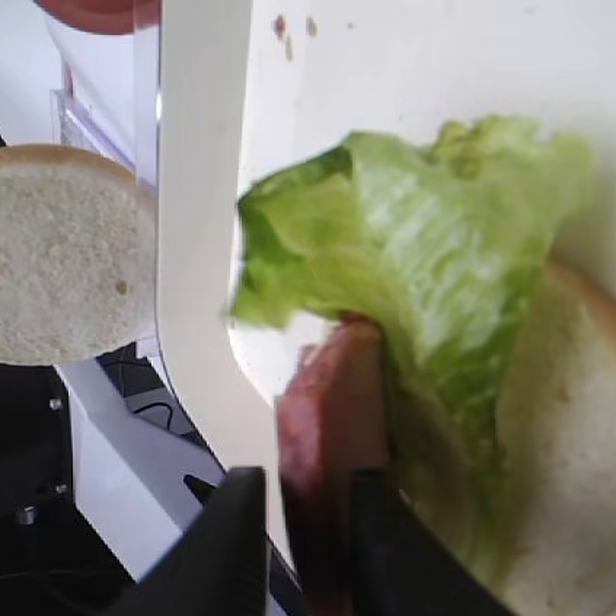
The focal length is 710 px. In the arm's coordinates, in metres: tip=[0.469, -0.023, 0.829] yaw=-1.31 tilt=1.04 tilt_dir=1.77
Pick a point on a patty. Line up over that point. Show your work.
Patty: at (328, 423)
Where the gripper would land: (308, 524)
Offset right in the image ≈ 0.004 m
Offset up in the image ≈ 0.021 m
Image right, in the arm's axes = (cos(yaw), sin(yaw)) = (cos(-1.31), sin(-1.31)) = (0.258, -0.966)
Image up, in the arm's axes = (-sin(yaw), cos(yaw)) = (0.966, 0.258)
Move = offset right · image right + offset up · image up = 0.004 · (0.258, -0.966) + 0.021 · (0.966, 0.258) = (0.021, 0.002) m
Target = tip + move = (0.469, -0.023) + (0.021, 0.002) = (0.490, -0.021) m
Length of the move = √(0.021² + 0.002²) = 0.021 m
Lined up before the move (within 0.02 m)? 0.021 ≥ 0.02, so no
